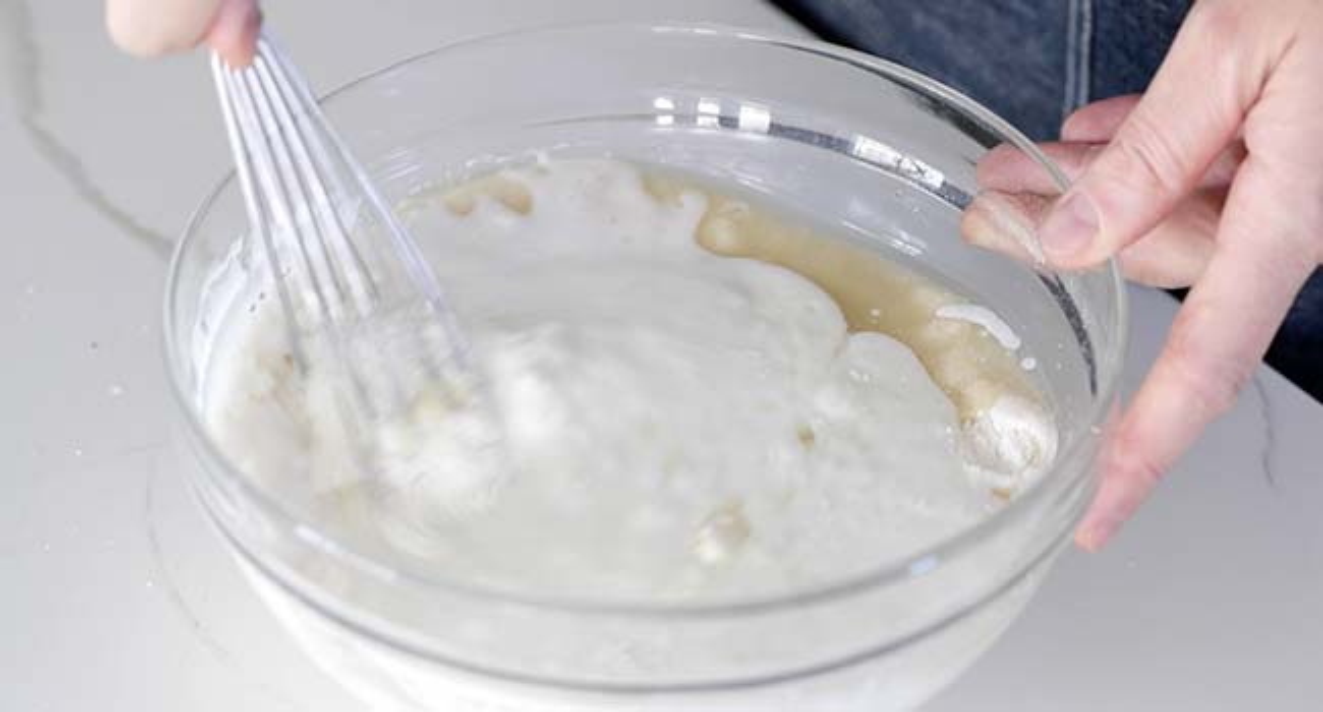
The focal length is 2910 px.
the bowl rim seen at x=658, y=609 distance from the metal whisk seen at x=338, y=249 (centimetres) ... 20.2
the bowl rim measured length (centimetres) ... 23.2
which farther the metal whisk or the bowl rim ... metal whisk
